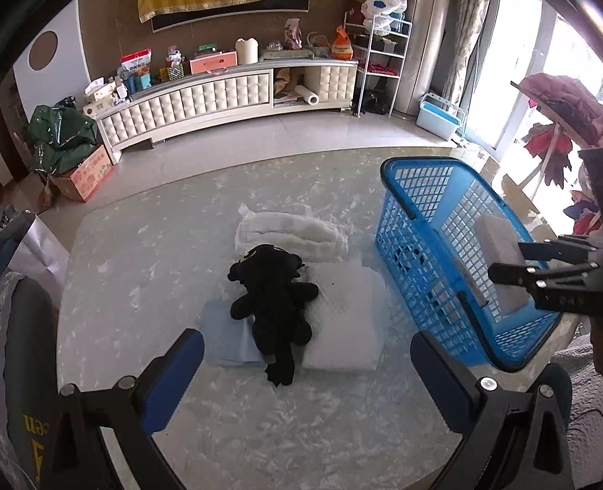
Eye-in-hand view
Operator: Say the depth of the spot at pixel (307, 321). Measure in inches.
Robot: 10.2 inches, roughly.
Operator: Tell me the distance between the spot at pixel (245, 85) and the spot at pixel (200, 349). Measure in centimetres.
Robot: approx 155.7 centimetres
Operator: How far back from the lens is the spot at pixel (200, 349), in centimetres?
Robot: 9.8 centimetres or so.
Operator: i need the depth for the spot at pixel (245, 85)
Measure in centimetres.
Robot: Estimated at 123.4 centimetres.
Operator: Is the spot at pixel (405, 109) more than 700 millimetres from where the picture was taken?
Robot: Yes.
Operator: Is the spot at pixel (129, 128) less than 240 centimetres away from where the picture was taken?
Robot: Yes.
